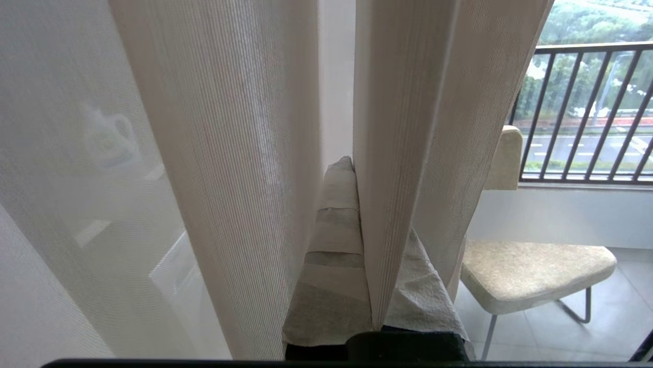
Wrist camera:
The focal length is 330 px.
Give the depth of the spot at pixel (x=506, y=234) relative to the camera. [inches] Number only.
51.2
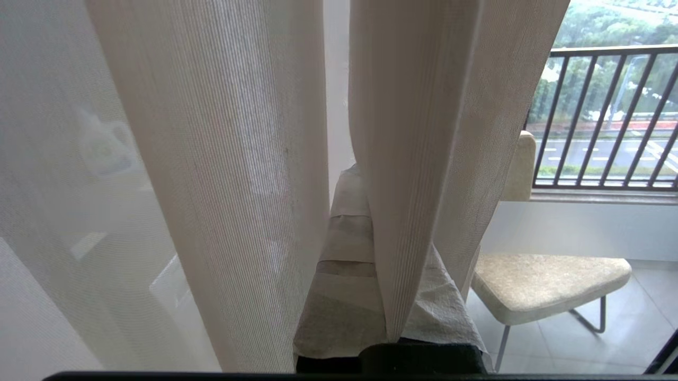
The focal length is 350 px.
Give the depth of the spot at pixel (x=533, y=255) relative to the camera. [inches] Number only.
50.9
